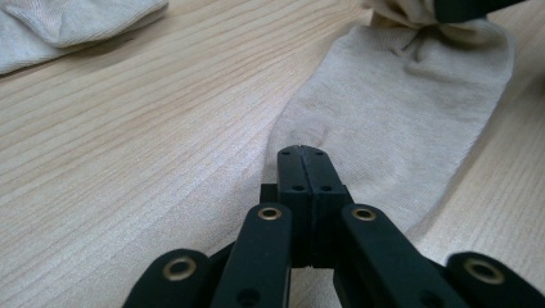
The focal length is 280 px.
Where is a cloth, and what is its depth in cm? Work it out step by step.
Location: (392, 105)
Opposite edges: (319, 68), (467, 153)
Size in pixels = sqrt((467 - 319)^2 + (153 - 68)^2) = 171 px
Actual size ≈ 8.4 cm
Distance from the camera = focal length * actual size / size in pixels = 280 * 8.4 / 171 = 13.8 cm
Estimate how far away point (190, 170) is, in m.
0.12
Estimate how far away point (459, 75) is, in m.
0.15
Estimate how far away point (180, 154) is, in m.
0.12
